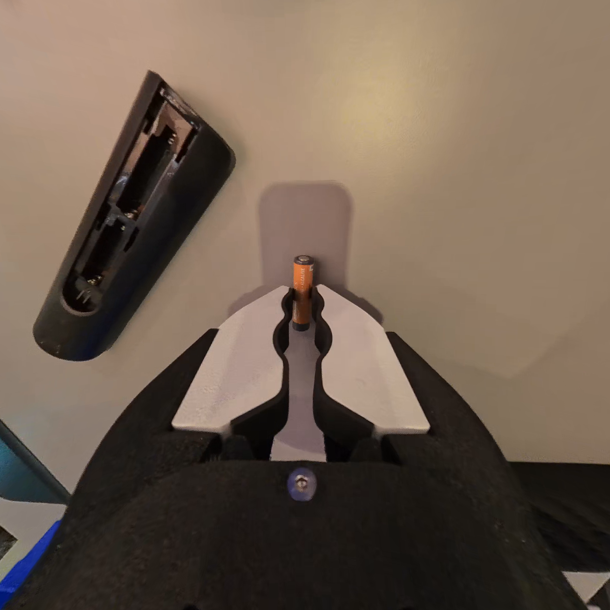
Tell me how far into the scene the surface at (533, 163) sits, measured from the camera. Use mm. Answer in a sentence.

It's 112 mm away.

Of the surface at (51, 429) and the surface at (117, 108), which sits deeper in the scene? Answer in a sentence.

It's the surface at (51, 429).

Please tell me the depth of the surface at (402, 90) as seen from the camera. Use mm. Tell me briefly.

Roughly 106 mm from the viewpoint.

